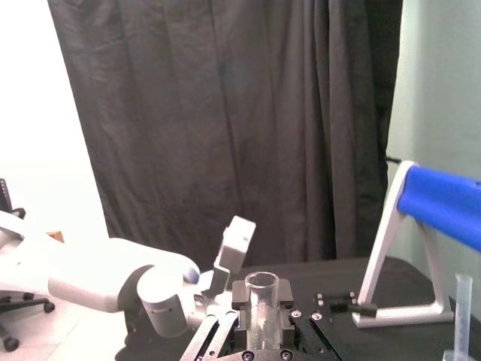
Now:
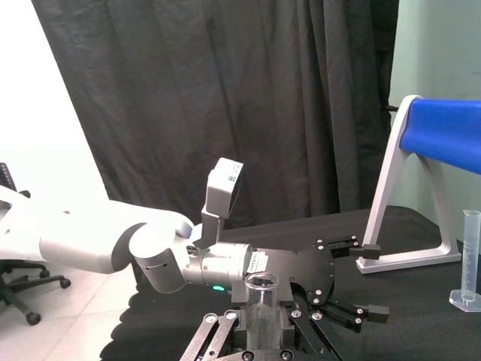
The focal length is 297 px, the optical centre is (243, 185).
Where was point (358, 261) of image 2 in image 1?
[354, 315]
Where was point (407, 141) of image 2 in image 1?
[405, 204]
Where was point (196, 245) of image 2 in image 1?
[203, 294]
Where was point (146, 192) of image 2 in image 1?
[145, 221]
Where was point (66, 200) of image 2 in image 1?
[60, 220]
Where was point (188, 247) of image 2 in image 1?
[195, 295]
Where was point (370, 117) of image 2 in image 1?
[369, 169]
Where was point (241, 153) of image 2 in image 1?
[242, 190]
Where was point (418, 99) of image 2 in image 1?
[415, 167]
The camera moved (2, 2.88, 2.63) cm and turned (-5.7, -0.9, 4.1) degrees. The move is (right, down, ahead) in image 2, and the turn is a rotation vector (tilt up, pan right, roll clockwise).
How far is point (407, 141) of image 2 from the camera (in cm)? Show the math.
Same point in image 1: (405, 204)
Lens distortion: small
With the camera's turn undone = (405, 204) rotated by (5.7, 0.9, -4.1) degrees = (411, 163)
Shift in y = 163 - 141 = 22 px
Pixels from centre = 163 - 185 = -22 px
Depth = (focal length × move down - pixels from centre × move ahead) / shift = (297 × 2.88 - (-22) × 2.63) / 22 = (855.36 - (-57.86)) / 22 = 913.22 / 22 = 41.5 cm
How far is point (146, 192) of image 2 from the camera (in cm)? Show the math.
Same point in image 1: (145, 221)
Lens distortion: small
With the camera's turn undone = (145, 221) rotated by (5.7, 0.9, -4.1) degrees = (153, 198)
Shift in x = 153 - 146 = 7 px, too small to triangulate
Estimated depth ≈ 130.4 cm
